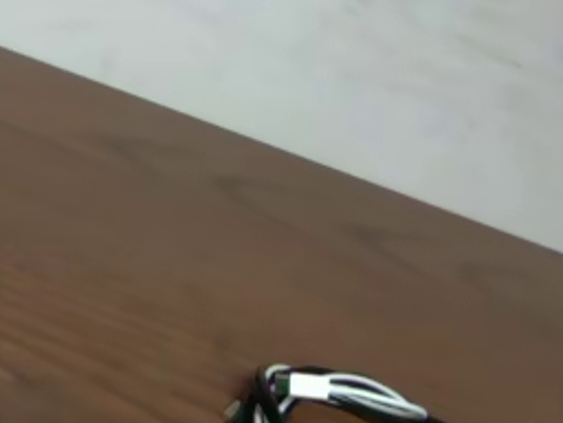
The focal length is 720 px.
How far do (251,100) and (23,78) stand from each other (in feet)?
0.61

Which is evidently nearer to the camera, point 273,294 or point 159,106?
point 273,294

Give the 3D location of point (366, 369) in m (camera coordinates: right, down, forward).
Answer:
(0.046, 0.089, 0.413)

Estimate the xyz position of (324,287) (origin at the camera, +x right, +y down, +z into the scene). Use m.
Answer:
(0.026, 0.049, 0.467)

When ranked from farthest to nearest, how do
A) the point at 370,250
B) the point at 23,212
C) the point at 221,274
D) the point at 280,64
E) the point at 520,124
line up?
the point at 520,124, the point at 280,64, the point at 370,250, the point at 221,274, the point at 23,212

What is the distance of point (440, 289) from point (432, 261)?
0.119 ft

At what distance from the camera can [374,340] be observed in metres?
0.44

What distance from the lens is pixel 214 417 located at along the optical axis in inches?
13.00

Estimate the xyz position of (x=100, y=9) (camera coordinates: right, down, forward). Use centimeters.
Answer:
(-14.4, -16.0, 55.4)

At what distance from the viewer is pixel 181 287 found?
401mm

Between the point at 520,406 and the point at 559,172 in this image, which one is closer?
the point at 520,406

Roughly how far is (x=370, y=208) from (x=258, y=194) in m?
0.11

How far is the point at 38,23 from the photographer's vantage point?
1.824 feet

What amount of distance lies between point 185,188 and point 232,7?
15.9 cm

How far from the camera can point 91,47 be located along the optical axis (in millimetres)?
568

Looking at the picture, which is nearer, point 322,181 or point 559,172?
point 322,181

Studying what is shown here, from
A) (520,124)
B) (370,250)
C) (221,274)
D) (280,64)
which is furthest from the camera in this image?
(520,124)

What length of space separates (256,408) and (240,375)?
0.05m

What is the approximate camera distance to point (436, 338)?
0.47 metres

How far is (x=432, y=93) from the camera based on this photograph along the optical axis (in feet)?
1.99

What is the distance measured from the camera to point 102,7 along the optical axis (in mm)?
554

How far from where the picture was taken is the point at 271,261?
465 mm

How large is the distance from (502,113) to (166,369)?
39.5 cm
